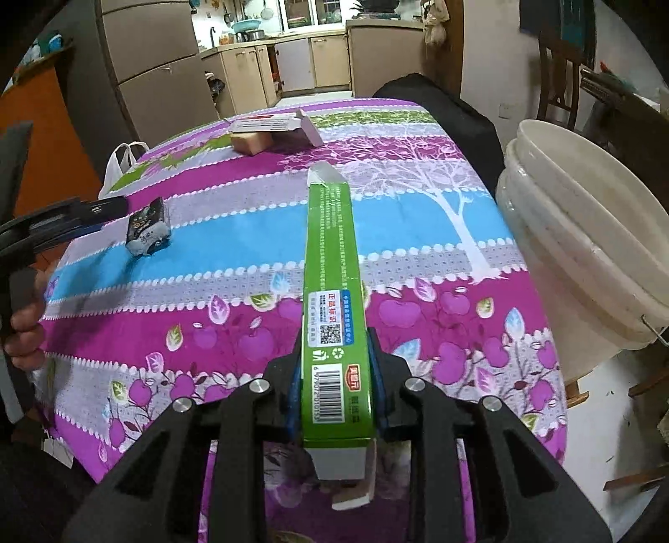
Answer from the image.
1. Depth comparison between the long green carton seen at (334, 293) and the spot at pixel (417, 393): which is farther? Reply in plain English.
The long green carton seen at (334, 293) is farther.
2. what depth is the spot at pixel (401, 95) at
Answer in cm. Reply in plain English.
About 100.7cm.
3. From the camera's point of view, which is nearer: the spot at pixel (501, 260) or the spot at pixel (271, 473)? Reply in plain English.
The nearer one is the spot at pixel (271, 473).
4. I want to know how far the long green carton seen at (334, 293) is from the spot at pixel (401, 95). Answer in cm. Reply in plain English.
The distance is about 132.2cm.
